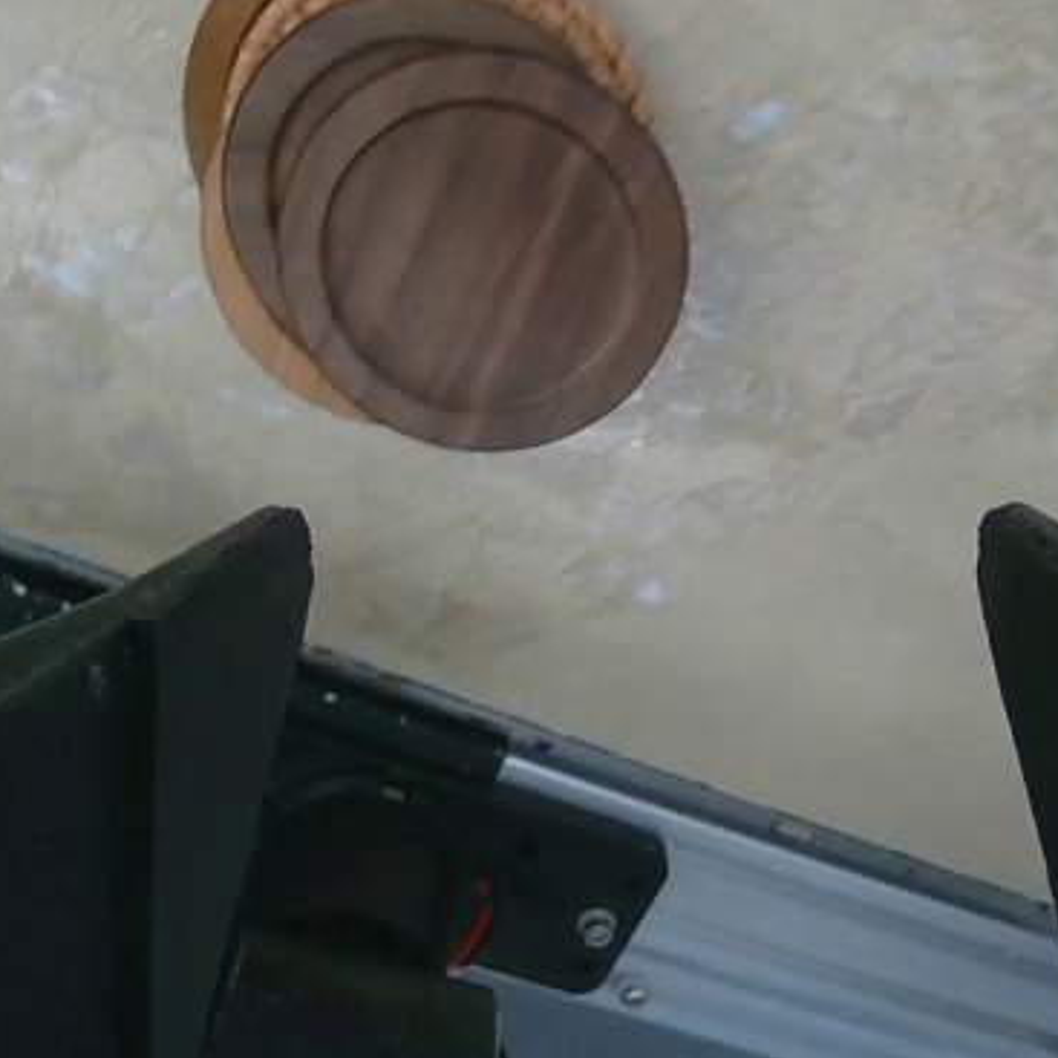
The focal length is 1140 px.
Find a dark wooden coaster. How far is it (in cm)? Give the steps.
Location: (479, 217)
Edge pixels: (297, 177), (673, 325)
Size in pixels = √((673 - 297)² + (325 - 177)²) = 404 px
True size ≈ 8.7 cm
Distance from the camera = focal length × true size / size in pixels = 1140 × 8.7 / 404 = 24.5 cm
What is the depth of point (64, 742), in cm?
8.8
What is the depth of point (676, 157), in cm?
31.3
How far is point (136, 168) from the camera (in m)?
0.30
